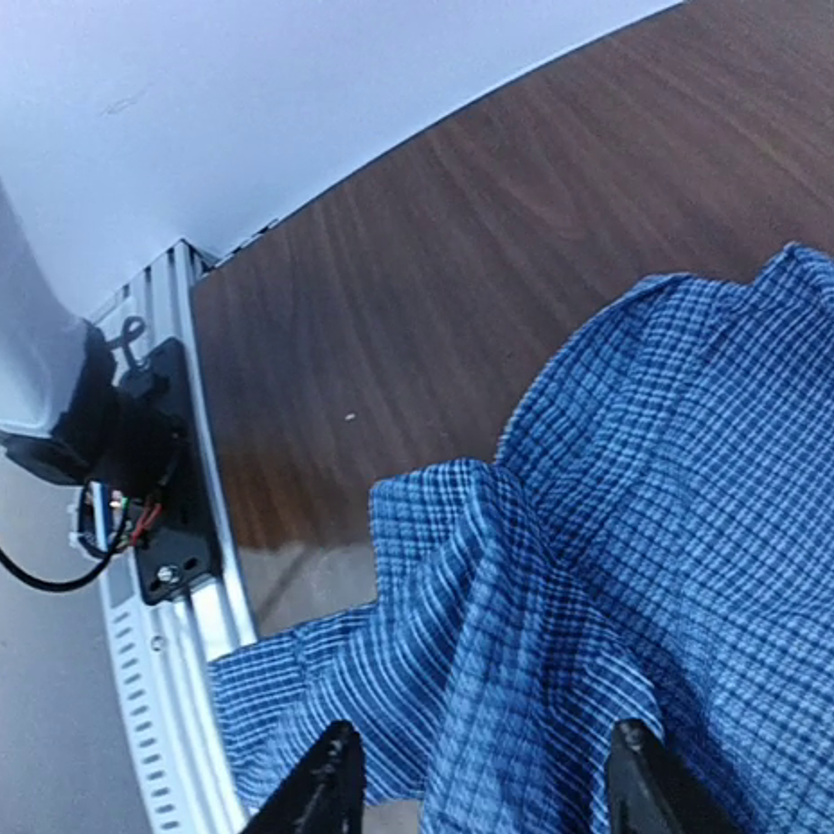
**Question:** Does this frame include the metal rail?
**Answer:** yes

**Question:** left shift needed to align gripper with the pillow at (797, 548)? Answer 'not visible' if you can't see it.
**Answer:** not visible

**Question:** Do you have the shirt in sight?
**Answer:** yes

